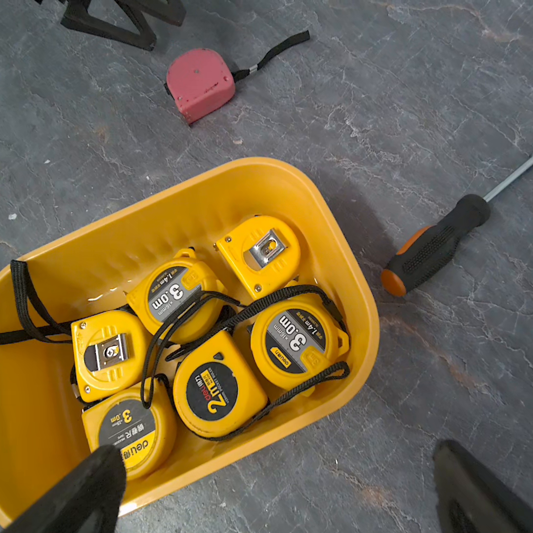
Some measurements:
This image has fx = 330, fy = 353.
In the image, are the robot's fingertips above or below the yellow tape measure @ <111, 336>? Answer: Below.
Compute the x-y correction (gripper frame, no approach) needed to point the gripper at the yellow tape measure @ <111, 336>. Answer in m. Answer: Left 0.122 m / down 0.052 m.
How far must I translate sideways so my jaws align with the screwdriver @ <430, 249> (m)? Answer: Right 0.109 m.
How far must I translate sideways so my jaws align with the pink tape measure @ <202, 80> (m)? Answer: Left 0.071 m.
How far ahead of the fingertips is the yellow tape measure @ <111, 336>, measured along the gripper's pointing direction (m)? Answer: 0.135 m.
